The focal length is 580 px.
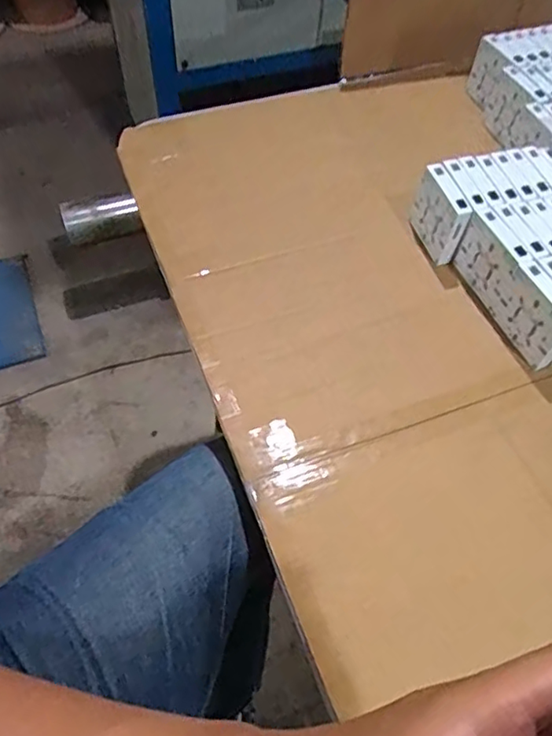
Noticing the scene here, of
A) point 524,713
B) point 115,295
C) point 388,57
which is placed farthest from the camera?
point 115,295

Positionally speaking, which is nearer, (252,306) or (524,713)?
(524,713)

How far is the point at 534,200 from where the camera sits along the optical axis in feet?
2.22

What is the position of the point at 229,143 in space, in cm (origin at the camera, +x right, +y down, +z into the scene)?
(-6.9, -33.3, 86.3)

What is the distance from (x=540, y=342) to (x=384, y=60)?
24.77 inches

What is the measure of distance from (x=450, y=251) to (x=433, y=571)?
0.38 m

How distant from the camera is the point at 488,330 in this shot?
68.5 cm

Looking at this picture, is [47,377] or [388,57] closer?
[388,57]

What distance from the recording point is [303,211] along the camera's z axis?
0.80 meters

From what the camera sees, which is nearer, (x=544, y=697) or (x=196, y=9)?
(x=544, y=697)

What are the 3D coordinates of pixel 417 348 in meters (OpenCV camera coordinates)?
(0.161, -0.022, 0.664)

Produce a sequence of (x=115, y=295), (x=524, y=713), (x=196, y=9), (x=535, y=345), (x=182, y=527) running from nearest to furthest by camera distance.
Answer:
(x=524, y=713) → (x=182, y=527) → (x=535, y=345) → (x=196, y=9) → (x=115, y=295)

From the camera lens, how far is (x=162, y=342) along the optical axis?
1.56 metres

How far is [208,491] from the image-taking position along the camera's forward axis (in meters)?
0.58

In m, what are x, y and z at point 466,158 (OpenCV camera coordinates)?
(0.232, -0.255, 0.710)

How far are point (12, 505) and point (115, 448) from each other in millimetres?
251

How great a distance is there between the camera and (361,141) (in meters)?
0.87

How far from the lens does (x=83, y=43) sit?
8.157 feet

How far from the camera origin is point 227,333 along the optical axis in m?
0.66

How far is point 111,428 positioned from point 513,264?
1.05m

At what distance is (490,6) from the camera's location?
956 millimetres

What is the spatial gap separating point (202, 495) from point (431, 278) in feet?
1.27

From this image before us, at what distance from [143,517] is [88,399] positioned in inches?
38.58
